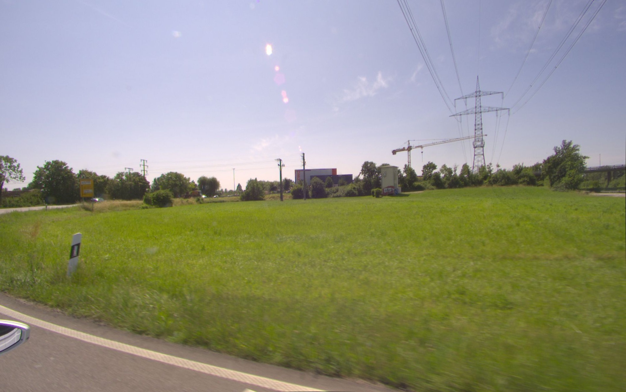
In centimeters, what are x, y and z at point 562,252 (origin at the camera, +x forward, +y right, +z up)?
(1034, 806, -155)

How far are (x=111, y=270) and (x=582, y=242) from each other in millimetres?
15422

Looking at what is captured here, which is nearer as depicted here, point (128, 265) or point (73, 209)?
point (128, 265)

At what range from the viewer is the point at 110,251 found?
11602mm

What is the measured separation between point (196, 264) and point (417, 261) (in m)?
6.45

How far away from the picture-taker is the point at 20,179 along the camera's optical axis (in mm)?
53242

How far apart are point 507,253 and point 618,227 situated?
12.2 metres

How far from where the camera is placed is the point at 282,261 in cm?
990

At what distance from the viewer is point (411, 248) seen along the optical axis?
1176cm

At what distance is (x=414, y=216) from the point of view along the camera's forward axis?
2606 centimetres

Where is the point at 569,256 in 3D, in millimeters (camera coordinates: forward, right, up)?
(9285, 7413, -1533)

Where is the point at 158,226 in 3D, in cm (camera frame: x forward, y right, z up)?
(2297, -1108, -169)

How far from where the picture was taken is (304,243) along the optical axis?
43.7 ft

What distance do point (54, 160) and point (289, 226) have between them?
69.1 meters

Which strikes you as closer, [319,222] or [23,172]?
[319,222]

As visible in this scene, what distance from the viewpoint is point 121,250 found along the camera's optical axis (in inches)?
481

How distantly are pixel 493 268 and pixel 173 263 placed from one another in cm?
922

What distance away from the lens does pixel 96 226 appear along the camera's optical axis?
82.1 feet

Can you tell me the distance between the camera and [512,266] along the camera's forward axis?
28.4 feet

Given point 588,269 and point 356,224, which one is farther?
point 356,224

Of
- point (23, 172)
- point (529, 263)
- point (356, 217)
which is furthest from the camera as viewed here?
point (23, 172)

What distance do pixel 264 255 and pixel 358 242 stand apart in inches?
169

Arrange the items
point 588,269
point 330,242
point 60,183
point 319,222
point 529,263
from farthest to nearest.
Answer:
1. point 60,183
2. point 319,222
3. point 330,242
4. point 529,263
5. point 588,269
